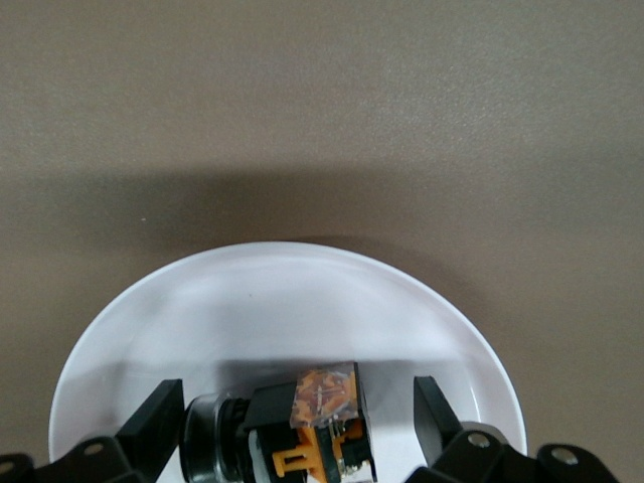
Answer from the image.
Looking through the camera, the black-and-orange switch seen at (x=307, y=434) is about 13.1 cm away.
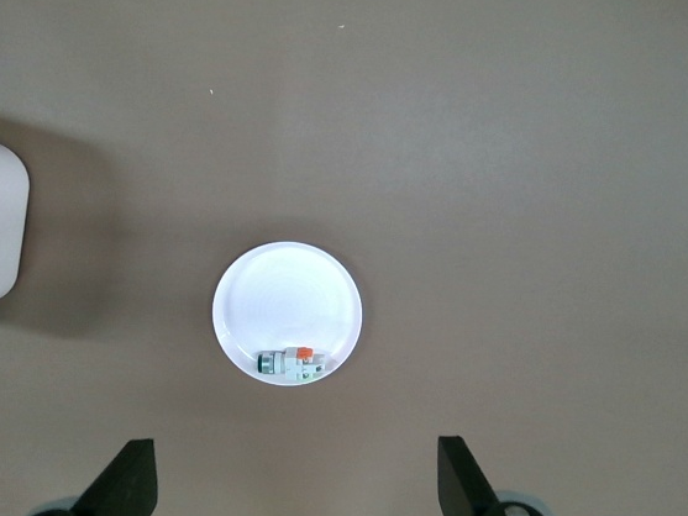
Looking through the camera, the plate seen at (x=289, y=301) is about 59.5 cm away.
